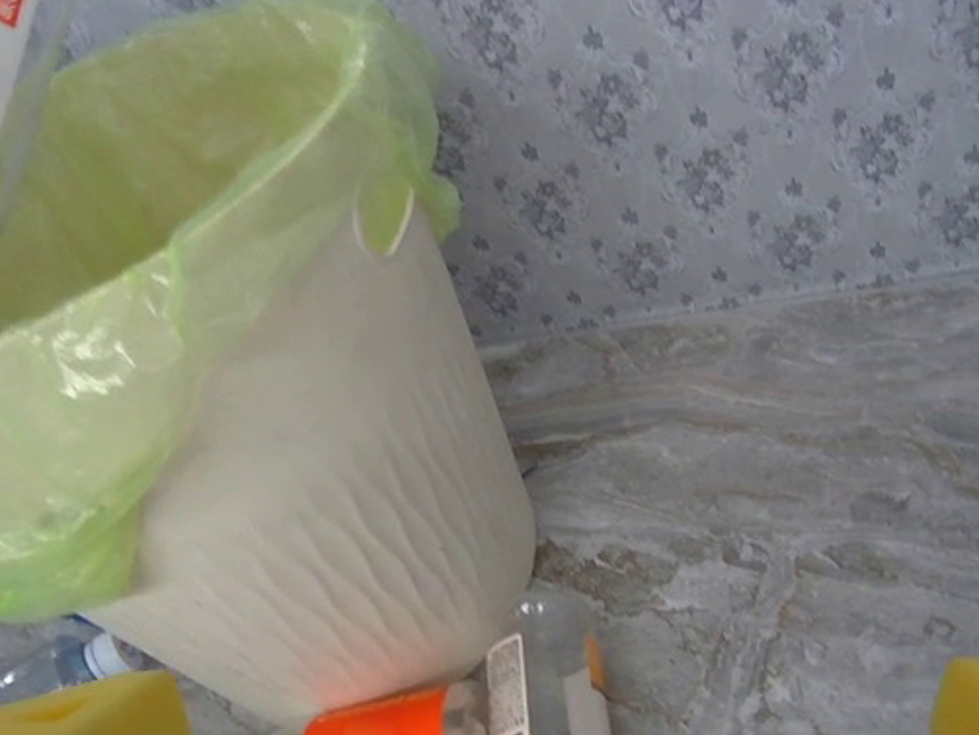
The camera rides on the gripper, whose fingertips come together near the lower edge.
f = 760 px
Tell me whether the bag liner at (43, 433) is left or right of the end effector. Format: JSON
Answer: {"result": "left"}
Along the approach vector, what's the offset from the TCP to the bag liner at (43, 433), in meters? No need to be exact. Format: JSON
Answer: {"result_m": 0.12}
